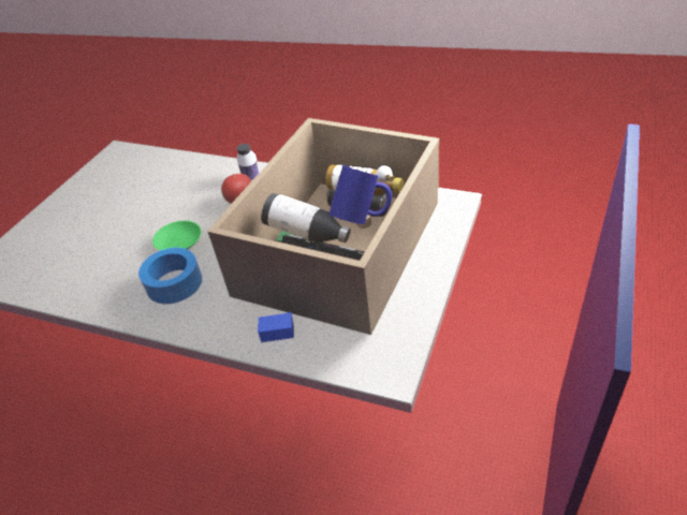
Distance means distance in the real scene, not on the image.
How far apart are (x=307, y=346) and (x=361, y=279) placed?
17.9cm

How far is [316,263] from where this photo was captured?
1003mm

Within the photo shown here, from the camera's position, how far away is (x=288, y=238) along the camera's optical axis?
1.16m

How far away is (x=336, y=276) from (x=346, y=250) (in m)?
0.12

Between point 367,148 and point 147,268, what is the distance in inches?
20.31

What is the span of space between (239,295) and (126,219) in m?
0.41

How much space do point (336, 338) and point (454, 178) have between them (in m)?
1.74

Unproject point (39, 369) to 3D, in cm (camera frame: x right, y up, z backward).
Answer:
(-103.2, -38.1, -209.8)

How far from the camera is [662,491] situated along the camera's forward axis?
1.55 meters

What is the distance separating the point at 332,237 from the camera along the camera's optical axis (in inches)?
44.00

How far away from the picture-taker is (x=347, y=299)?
1.03m

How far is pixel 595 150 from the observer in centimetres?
271.2

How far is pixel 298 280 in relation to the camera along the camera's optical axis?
1.05 meters

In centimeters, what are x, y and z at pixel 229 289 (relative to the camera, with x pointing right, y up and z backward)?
(-22.0, -6.1, -116.6)

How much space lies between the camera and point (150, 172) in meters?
1.54

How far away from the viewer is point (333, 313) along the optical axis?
1079 millimetres

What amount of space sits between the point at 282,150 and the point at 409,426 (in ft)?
3.16

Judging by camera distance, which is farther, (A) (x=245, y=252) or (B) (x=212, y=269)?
(B) (x=212, y=269)

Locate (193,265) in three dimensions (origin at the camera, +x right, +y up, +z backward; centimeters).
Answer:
(-29.2, -1.6, -119.0)
